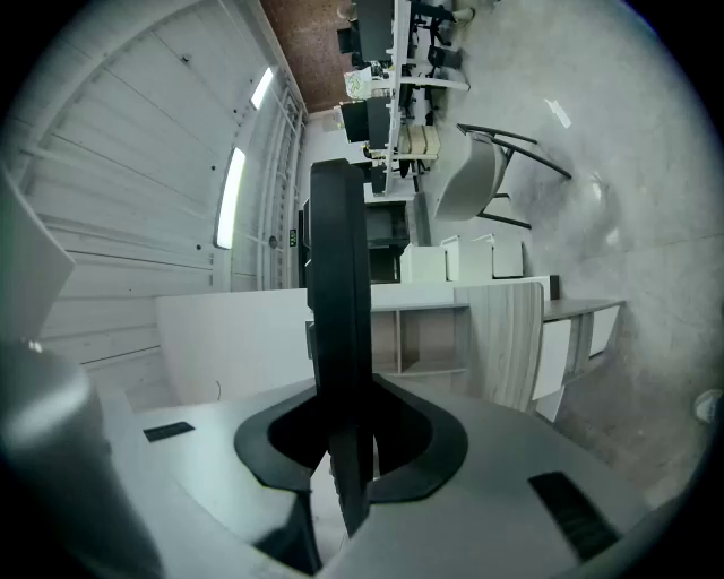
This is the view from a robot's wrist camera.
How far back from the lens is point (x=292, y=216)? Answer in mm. 2997
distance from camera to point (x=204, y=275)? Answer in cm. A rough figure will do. 150
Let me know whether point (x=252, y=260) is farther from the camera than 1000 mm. Yes.
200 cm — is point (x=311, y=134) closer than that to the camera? No.
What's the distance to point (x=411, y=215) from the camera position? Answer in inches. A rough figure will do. 129
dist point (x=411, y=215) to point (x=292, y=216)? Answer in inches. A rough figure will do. 93
